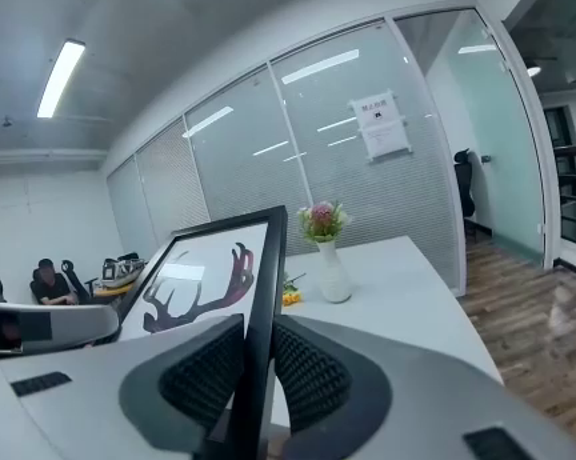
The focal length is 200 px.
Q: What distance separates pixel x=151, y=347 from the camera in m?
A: 0.06 m.
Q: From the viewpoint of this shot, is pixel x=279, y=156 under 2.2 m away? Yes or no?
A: Yes.
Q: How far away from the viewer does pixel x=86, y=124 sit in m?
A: 2.07 m.
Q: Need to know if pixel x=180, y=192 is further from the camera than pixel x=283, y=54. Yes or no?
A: Yes.
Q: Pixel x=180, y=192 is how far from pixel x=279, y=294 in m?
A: 2.47 m.
